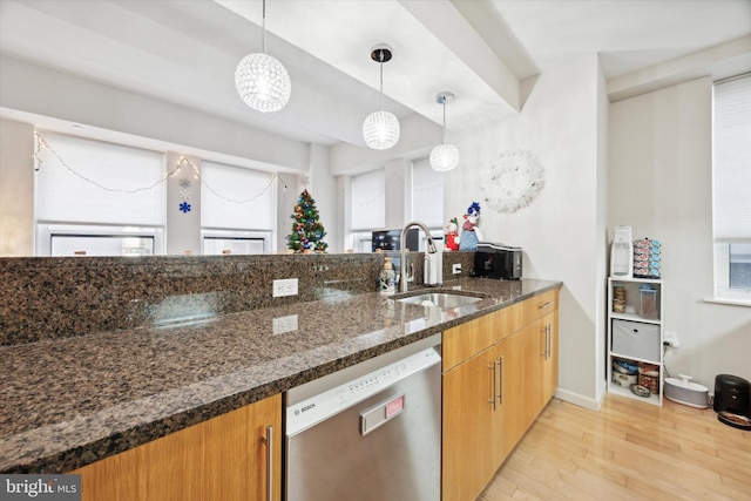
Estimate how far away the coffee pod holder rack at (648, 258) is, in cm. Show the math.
Opposite edges: (646, 237), (646, 278)
Actual span: about 30.7 cm
Span in the image = 278 - 237 = 41 px
Focal length: about 310 px
Distance from the camera = focal length * actual span / span in the image = 310 * 30.7 / 41 = 232.1 cm
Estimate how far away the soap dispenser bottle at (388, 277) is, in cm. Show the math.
Opposite edges: (387, 256), (387, 293)
Actual span: about 20.3 cm
Span in the image = 293 - 256 = 37 px
Distance from the camera = focal length * actual span / span in the image = 310 * 20.3 / 37 = 170.1 cm
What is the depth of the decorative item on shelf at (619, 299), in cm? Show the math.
Opposite edges: (619, 285), (618, 313)
Actual span: about 21.5 cm
Span in the image = sqrt((619 - 618)^2 + (313 - 285)^2) = 28 px
Distance from the camera = focal length * actual span / span in the image = 310 * 21.5 / 28 = 238.0 cm
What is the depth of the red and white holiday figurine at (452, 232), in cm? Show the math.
Opposite edges: (452, 218), (451, 251)
Actual span: about 29.2 cm
Span in the image = sqrt((452 - 451)^2 + (251 - 218)^2) = 33 px
Distance from the camera = focal length * actual span / span in the image = 310 * 29.2 / 33 = 274.3 cm
